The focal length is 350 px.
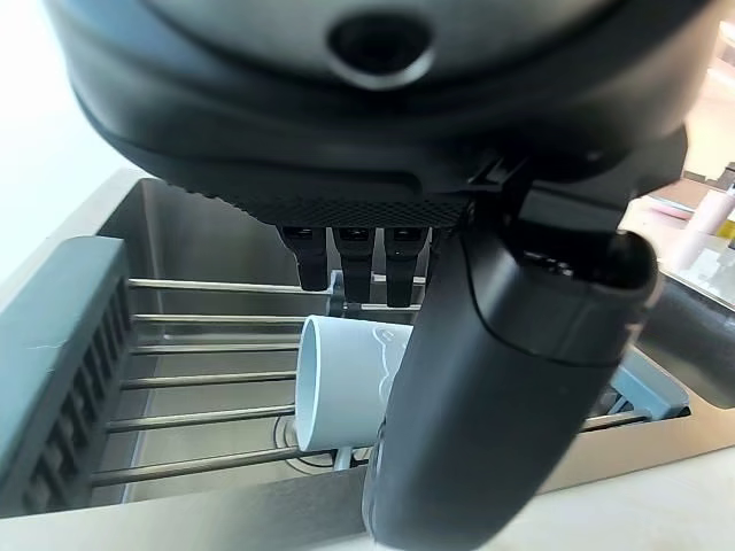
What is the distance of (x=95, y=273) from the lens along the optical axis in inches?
8.26

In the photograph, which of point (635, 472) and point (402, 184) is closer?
point (402, 184)

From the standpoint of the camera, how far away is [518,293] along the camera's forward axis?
0.211 feet

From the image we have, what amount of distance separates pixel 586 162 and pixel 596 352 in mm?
35

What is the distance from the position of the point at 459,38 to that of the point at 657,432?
0.235 metres

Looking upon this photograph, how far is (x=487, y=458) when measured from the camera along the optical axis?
0.270 ft

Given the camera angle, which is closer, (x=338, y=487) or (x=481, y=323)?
(x=481, y=323)

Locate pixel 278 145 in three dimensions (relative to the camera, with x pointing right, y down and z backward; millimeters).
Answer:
(-17, -23, -56)

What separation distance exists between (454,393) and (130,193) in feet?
1.157

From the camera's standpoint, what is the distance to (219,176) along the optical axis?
0.205ft

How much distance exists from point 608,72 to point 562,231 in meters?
0.028

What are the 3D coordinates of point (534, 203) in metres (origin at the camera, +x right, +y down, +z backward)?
(0.028, -0.016, -0.065)

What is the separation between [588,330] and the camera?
64mm

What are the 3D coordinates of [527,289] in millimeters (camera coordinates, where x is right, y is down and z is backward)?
(26, 0, -63)

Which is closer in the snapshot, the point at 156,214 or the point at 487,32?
the point at 487,32

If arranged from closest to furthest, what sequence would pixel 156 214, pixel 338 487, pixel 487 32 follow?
pixel 487 32, pixel 338 487, pixel 156 214

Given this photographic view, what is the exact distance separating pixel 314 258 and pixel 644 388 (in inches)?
9.51

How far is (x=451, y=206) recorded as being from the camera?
0.276 feet

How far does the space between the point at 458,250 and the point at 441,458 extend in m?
0.051

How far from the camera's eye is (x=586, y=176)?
62mm

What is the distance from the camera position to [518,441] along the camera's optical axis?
0.078m

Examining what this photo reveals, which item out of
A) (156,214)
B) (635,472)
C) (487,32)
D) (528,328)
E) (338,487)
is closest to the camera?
(487,32)

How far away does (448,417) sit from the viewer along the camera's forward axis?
3.18 inches
